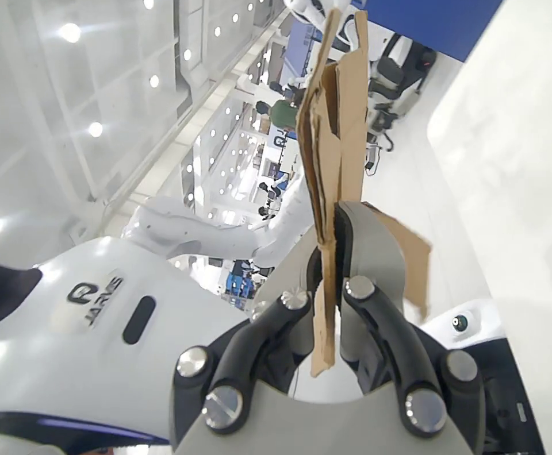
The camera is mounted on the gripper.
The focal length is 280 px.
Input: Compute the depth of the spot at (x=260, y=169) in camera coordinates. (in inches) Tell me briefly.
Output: In camera coordinates, the spot at (x=260, y=169) has a depth of 240.0in.
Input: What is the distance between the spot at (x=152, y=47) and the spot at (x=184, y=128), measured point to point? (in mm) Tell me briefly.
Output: As the crow flies, the spot at (x=152, y=47) to the spot at (x=184, y=128) is 1544mm.
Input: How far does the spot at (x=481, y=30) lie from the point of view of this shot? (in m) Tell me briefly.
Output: From the viewpoint of this photo, the spot at (x=481, y=30) is 1.101m away.
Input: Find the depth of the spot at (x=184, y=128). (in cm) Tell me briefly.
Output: The z-distance from the camera to the spot at (x=184, y=128) is 608.2cm.
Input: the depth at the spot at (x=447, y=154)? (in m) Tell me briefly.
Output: The distance between the lens and the spot at (x=447, y=154) is 0.519m.
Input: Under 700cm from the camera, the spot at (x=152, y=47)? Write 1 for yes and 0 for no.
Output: 1
